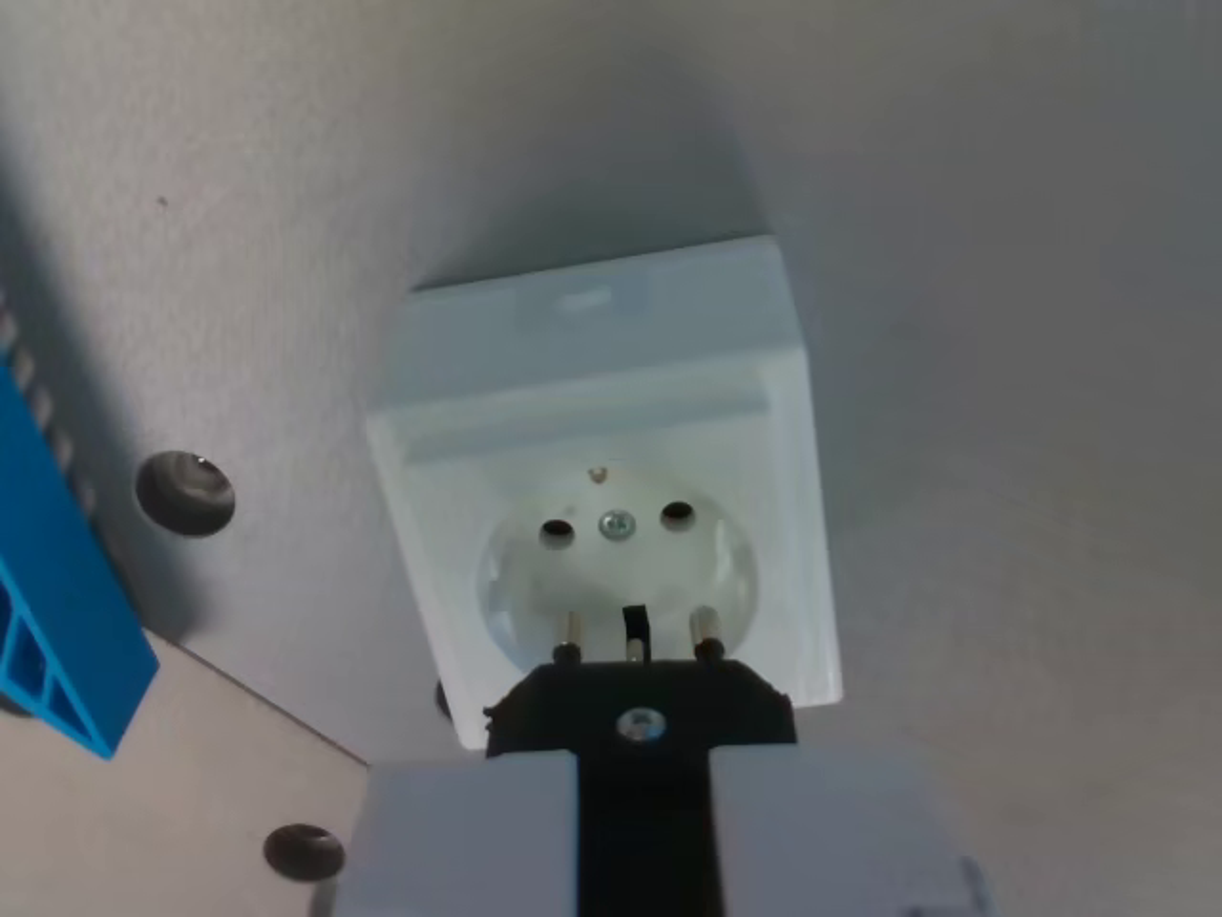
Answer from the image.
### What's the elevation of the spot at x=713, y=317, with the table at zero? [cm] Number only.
3.1

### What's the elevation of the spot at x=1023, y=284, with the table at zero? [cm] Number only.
0.0

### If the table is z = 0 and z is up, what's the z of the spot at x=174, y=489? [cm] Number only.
0.0

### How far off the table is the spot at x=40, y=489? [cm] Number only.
1.7

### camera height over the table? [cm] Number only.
18.5

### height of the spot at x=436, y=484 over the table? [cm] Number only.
4.8

